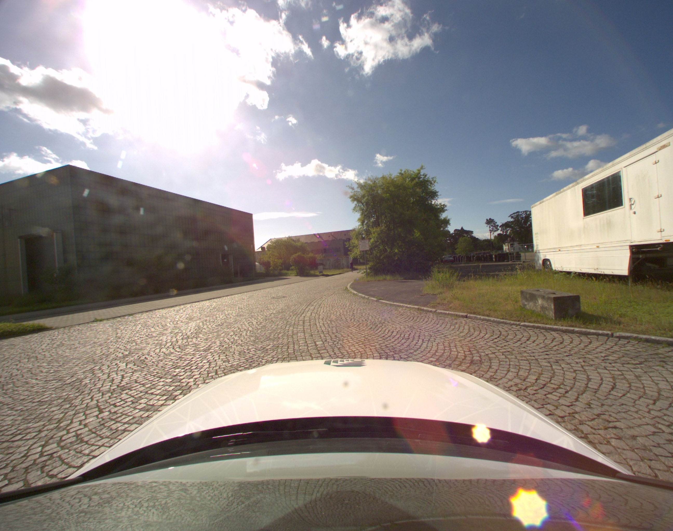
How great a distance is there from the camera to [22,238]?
21353mm

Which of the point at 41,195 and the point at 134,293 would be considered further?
the point at 41,195

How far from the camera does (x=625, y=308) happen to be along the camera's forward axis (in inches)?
200

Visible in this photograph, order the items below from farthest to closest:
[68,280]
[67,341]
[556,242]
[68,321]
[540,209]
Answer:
[68,280], [540,209], [556,242], [68,321], [67,341]

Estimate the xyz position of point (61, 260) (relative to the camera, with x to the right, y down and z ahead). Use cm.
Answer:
(-2231, -30, 2008)

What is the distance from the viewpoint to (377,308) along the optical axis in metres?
8.01

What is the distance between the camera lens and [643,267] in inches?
278

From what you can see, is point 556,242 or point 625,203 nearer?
point 625,203

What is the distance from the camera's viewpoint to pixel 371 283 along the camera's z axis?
15638 mm

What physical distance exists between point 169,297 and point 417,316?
16.1 meters

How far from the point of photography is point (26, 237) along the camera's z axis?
69.6 ft

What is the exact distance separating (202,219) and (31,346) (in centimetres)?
2874

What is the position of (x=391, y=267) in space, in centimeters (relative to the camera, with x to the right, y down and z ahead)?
(372, 27, 1863)

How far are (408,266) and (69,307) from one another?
20.6 meters

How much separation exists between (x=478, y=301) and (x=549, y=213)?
25.2 feet

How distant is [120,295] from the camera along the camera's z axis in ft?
54.9

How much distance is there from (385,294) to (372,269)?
10.1 m

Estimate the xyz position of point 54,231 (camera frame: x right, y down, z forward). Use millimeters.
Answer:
(-22899, -2566, 20140)

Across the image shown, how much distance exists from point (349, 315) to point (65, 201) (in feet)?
87.5

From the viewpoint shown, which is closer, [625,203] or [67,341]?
[67,341]

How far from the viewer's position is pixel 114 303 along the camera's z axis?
14.0 meters

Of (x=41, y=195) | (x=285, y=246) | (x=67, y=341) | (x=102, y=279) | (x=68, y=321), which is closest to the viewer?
(x=67, y=341)

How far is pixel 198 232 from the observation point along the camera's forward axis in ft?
102
